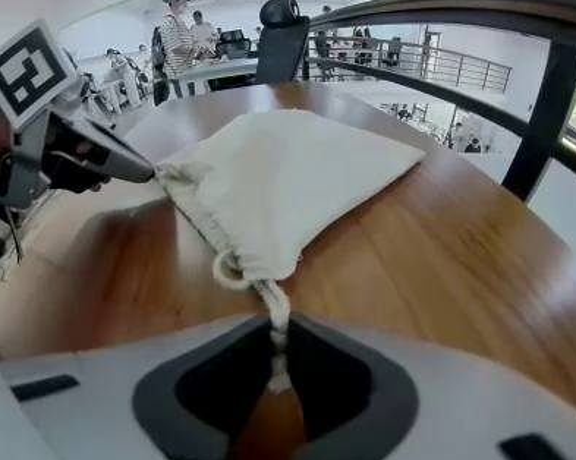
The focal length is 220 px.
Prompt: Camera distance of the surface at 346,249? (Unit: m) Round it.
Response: Roughly 0.18 metres.

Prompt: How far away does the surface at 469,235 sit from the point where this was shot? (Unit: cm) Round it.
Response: Roughly 19 centimetres.

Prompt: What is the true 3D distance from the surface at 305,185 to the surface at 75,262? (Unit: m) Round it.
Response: Roughly 0.24 metres.

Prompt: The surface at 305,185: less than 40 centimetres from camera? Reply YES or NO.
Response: YES.

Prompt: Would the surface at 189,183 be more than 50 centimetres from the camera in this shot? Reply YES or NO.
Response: NO.

